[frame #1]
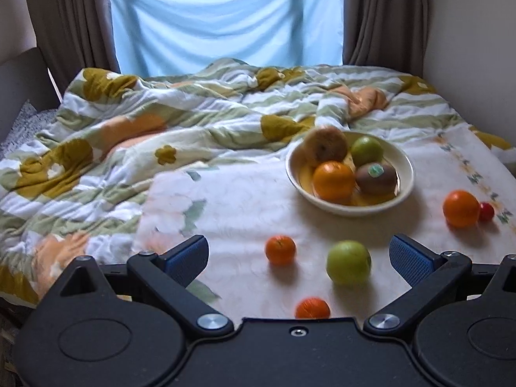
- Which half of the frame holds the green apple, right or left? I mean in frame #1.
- Right.
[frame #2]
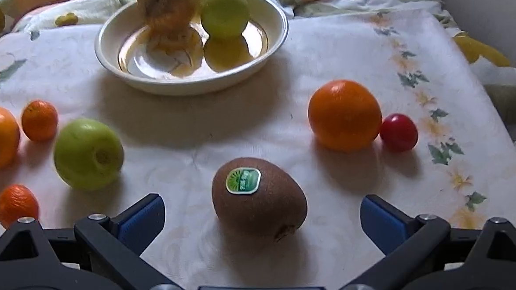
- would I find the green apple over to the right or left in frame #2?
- Left.
